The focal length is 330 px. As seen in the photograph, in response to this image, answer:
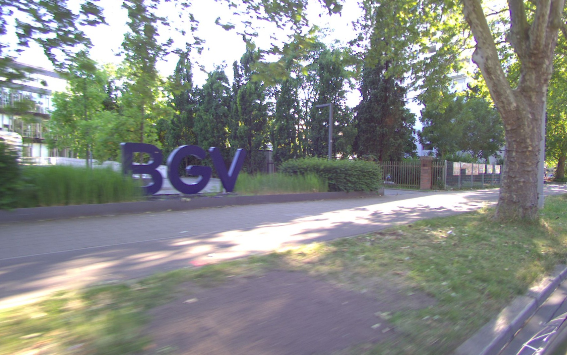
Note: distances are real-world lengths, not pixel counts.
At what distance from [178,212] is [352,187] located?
28.6 ft

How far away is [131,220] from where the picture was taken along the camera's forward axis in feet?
24.3

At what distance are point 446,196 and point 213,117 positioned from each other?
63.9 ft

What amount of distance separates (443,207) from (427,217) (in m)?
3.80

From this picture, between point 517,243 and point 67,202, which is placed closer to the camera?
point 517,243

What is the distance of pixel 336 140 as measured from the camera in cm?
2249

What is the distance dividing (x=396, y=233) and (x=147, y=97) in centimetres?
654

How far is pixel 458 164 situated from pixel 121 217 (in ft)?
74.5

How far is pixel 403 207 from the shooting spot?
11.5m

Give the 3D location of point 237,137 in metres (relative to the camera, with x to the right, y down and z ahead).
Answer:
(-3.99, -3.33, 28.77)

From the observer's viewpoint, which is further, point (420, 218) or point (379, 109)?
point (379, 109)

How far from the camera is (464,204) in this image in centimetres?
1318

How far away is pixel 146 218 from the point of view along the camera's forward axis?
764 cm

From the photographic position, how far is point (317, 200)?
503 inches

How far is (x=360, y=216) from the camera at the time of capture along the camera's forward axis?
30.3 feet

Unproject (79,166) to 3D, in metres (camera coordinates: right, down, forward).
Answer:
(-5.02, -0.25, 7.95)

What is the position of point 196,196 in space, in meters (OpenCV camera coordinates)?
(-2.79, 0.57, 10.54)

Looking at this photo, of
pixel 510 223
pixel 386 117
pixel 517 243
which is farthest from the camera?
pixel 386 117

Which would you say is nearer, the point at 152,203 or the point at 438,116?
the point at 152,203

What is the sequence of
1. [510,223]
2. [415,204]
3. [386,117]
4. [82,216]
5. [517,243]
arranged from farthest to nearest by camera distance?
1. [386,117]
2. [415,204]
3. [510,223]
4. [82,216]
5. [517,243]

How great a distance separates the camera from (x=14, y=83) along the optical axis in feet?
23.2

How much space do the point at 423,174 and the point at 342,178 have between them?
1087cm

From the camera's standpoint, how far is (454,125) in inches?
1055
